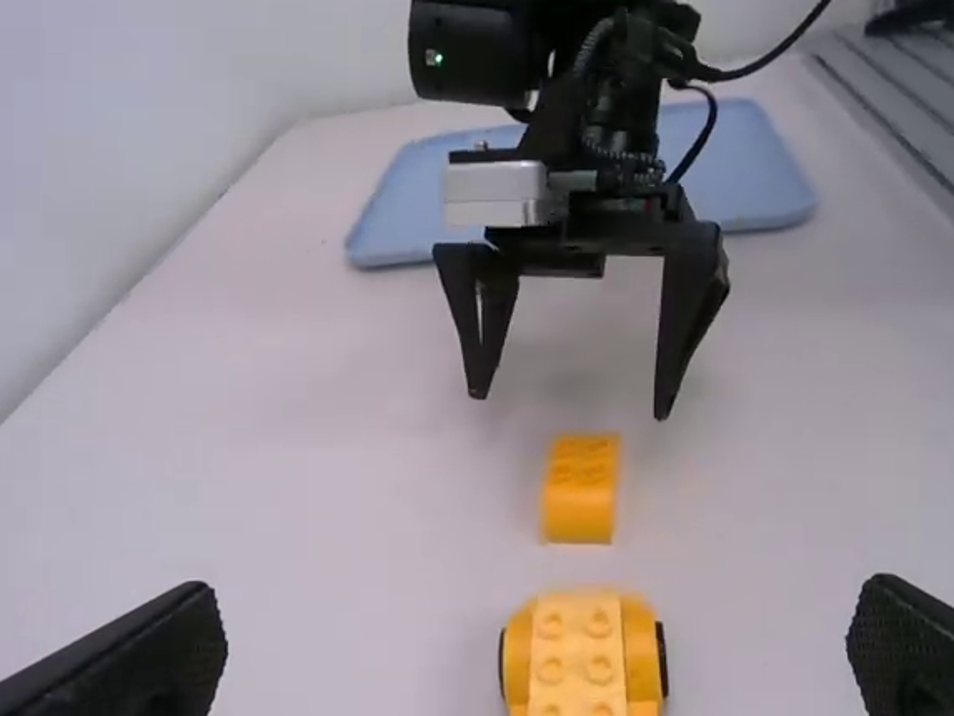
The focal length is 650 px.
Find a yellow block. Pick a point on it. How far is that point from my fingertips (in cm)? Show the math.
Where the fingertips would meet: pixel (538, 615), depth: about 9.5 cm
Yellow block: pixel (581, 465), depth: about 31.0 cm
Ahead = object depth - fingertip depth = 31.0 - 9.5 = 21.5 cm
Right of the fingertips: about 2.1 cm
Down from the fingertips: about 0.6 cm
Total distance = sqrt(ahead^2 + right^2 + down^2) = sqrt(21.5^2 + 2.1^2 + 0.6^2) = 21.6 cm
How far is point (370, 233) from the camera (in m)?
0.575
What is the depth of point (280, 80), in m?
0.870
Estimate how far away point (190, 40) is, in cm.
70.1
